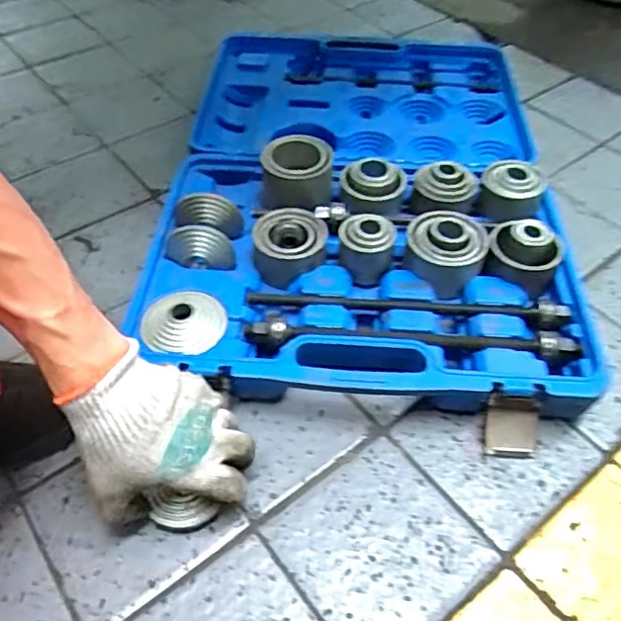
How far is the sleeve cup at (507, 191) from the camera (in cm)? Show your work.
Edges: (480, 191), (544, 191)
True span ~ 7.9 cm
Span in pixels = 544 - 480 = 64 px
Focal length ~ 590 px
Distance from the camera = focal length * true span / span in pixels = 590 * 7.9 / 64 = 72.8 cm
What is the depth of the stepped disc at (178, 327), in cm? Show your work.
Edges: (140, 323), (227, 323)
True span ~ 9.0 cm
Span in pixels = 227 - 140 = 87 px
Distance from the camera = focal length * true span / span in pixels = 590 * 9.0 / 87 = 61.0 cm
